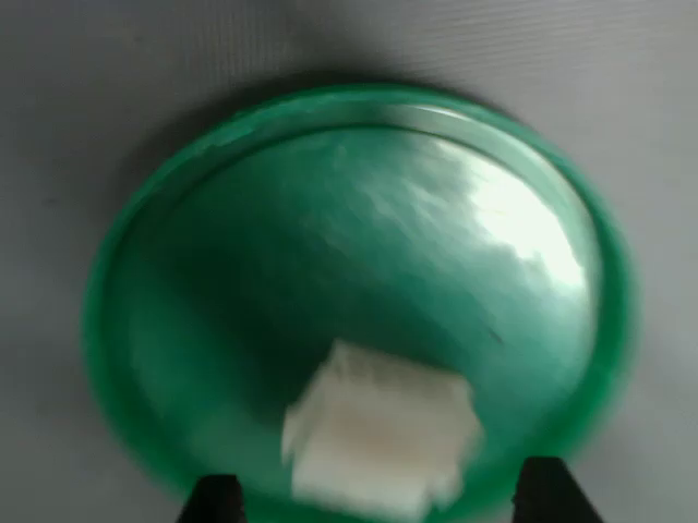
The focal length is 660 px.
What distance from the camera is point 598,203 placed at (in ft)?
0.372

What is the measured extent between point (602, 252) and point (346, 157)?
0.161 ft

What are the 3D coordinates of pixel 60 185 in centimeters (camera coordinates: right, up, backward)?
(-4.9, 1.3, -11.2)

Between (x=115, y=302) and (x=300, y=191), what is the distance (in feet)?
0.126

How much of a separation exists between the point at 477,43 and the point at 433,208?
0.027 m

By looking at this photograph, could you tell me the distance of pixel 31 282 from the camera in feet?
0.395

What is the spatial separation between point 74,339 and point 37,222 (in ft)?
0.079

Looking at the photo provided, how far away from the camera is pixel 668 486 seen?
0.154 m

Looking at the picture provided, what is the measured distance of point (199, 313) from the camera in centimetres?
11.9

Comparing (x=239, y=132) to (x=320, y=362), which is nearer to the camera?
(x=239, y=132)

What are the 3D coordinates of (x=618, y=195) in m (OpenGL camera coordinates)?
(0.048, 0.012, -0.119)

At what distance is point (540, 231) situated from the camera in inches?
4.56

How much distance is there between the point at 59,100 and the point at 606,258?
3.78 inches

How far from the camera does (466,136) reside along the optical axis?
4.22 inches

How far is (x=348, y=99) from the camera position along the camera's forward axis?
4.00 inches

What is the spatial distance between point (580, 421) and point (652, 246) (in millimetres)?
37

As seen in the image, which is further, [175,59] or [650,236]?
[650,236]

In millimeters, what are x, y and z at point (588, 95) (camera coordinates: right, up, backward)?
(39, 28, -110)

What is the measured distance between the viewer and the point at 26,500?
144 millimetres

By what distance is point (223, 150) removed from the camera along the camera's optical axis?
4.17 inches

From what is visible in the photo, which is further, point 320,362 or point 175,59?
point 320,362
